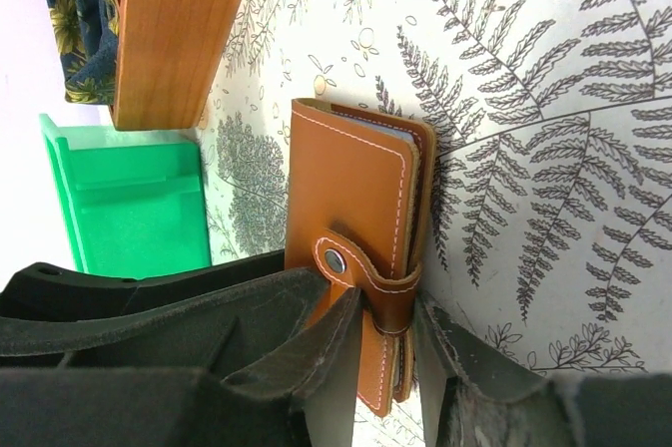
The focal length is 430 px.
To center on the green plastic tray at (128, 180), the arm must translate left.
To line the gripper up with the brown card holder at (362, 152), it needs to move 0.008 metres left.
